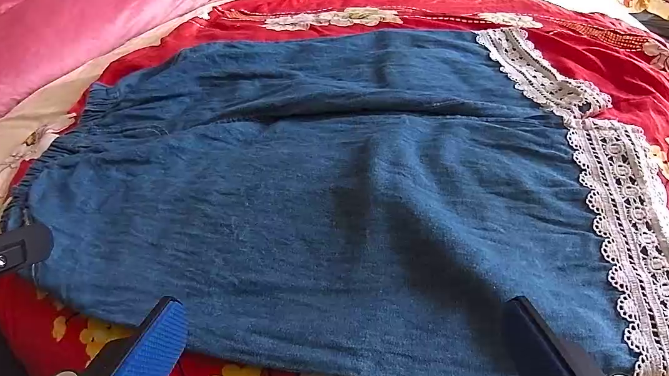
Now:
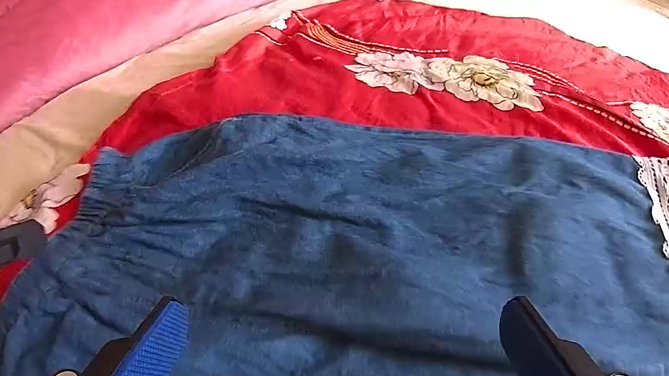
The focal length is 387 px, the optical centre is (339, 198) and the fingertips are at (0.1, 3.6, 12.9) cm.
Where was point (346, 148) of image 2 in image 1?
[263, 49]
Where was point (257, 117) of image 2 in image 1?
[202, 44]
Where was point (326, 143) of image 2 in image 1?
[250, 50]
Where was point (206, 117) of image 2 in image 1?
[164, 58]
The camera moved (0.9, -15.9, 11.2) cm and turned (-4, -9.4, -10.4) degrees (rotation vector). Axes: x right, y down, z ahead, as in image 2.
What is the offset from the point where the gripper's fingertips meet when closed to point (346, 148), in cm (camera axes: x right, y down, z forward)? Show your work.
In image 1: (263, 49)
Lens distortion: too large to triangulate
Estimated depth ≈ 27.4 cm
Right of the camera = (x - centre x) * depth / focal length = (346 - 339) * 27.4 / 387 = 0.5 cm
Down from the camera = (y - centre y) * depth / focal length = (148 - 198) * 27.4 / 387 = -3.5 cm
From the fingertips = (right, down, depth) - fingertips = (0.5, -3.5, 27.4) - (0.1, 3.6, 12.9) = (0.4, -7.1, 14.5) cm
Is that point where the fingertips would close? no
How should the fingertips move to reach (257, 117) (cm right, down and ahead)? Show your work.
In image 1: (202, 44)
Lens distortion: too large to triangulate
Estimated depth ≈ 28.3 cm
Right of the camera ≈ -6.2 cm
Down from the camera ≈ -6.1 cm
From the fingertips = (right, down, depth) - fingertips = (-6.2, -6.1, 28.3) - (0.1, 3.6, 12.9) = (-6.3, -9.7, 15.4) cm
Is that point where the fingertips would close? no
